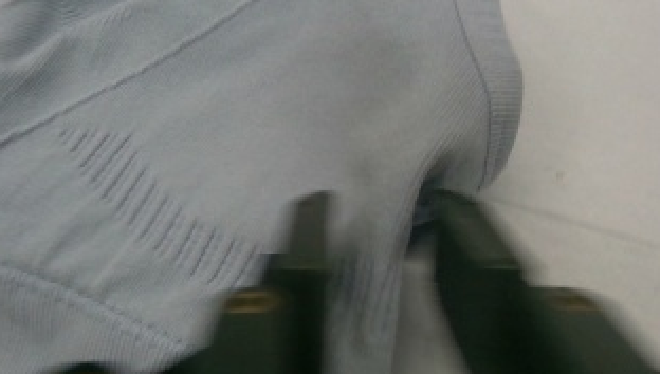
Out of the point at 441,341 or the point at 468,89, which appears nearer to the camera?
the point at 441,341

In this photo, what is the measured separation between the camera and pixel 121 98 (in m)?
0.19

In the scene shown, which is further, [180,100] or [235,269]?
[180,100]

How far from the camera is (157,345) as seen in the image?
127 mm

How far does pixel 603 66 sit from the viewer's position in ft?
0.51

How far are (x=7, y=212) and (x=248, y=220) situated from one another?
0.10 metres

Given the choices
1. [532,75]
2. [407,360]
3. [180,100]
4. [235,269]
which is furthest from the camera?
[180,100]

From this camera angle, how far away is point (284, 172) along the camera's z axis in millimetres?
156

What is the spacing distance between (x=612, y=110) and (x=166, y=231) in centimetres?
15.4

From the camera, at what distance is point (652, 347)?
0.369 feet

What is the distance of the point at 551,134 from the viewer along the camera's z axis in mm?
147

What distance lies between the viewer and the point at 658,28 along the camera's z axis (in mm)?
158

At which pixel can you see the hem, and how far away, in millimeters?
(39, 328), 153 millimeters

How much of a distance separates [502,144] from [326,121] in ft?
0.19

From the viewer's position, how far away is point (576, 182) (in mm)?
138

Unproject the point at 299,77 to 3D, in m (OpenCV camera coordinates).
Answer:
(-0.011, -0.041, 0.174)

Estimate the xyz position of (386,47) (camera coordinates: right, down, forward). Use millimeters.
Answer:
(21, -51, 171)

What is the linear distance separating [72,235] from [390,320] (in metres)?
0.12
